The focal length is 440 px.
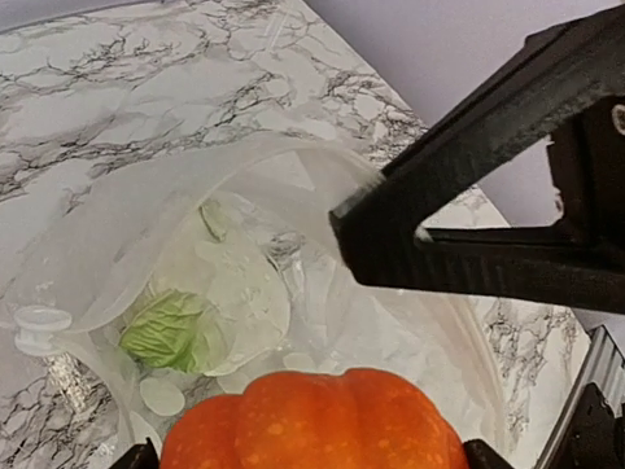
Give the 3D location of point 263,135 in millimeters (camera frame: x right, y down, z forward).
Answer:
(-50, -102, 440)

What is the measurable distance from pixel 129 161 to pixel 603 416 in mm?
596

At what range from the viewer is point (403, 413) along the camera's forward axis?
0.255 ft

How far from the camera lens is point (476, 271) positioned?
0.086m

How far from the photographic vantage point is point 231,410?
0.081 metres

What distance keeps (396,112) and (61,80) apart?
411 millimetres

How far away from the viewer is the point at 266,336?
12.09 inches

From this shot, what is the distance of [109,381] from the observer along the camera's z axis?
0.256 meters

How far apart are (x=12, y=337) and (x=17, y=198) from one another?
0.114 m

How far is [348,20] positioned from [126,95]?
1.304ft

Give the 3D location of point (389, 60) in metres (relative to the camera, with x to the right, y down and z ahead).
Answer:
(0.116, -0.262, 0.617)

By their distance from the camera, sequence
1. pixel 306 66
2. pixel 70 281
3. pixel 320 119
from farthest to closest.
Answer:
pixel 306 66 > pixel 320 119 > pixel 70 281

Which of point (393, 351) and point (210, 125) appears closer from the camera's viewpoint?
point (393, 351)

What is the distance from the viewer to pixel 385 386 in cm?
8.5

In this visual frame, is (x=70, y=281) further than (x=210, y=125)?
No

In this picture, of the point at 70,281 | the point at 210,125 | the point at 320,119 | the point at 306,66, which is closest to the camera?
the point at 70,281

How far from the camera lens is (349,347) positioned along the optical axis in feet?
1.162

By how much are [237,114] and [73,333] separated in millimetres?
274

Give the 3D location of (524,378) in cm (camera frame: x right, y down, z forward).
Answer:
(23.3, 15.7, 42.4)

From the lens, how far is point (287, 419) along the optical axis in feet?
0.241

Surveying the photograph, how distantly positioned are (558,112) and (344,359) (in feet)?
0.996

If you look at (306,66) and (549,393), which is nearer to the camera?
(549,393)

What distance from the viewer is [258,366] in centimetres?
31.3
